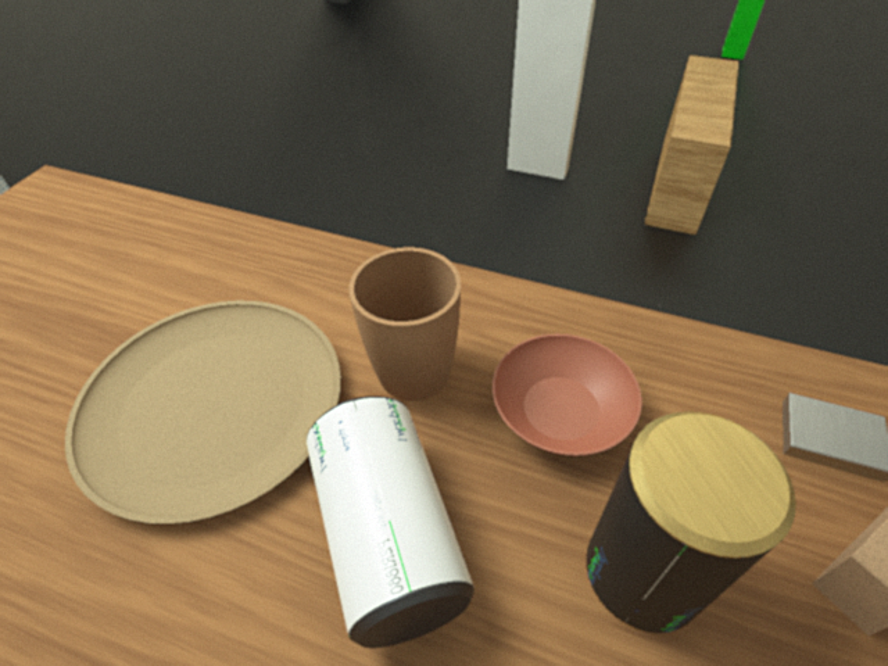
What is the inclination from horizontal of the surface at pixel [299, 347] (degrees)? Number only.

15

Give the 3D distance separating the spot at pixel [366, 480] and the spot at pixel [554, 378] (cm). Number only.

17.4

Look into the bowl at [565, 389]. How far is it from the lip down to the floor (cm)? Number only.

2.2

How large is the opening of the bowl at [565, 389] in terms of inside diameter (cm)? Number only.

9.6

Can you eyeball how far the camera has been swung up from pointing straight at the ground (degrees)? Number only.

41

